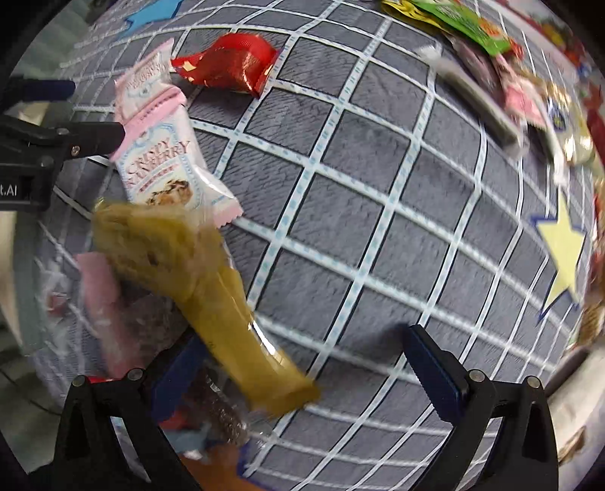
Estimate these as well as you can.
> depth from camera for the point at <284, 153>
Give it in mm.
Approximately 109 mm
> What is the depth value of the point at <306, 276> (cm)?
Approximately 11.5 cm
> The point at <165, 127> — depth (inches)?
Approximately 3.4 in
